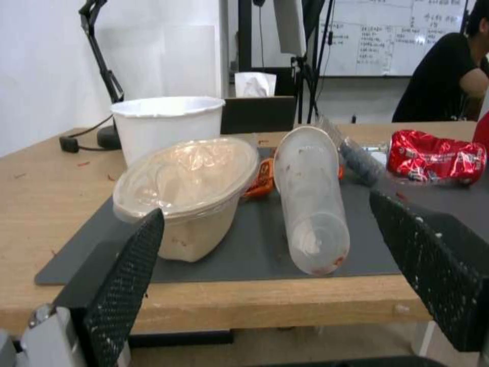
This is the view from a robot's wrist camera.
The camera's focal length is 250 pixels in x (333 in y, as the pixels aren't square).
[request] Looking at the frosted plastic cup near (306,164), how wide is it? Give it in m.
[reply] 0.059 metres.
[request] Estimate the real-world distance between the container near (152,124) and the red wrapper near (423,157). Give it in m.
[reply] 0.465 metres.
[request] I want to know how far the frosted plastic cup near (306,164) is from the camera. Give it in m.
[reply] 0.275 metres.
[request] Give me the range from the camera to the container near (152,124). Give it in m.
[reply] 0.404 metres.
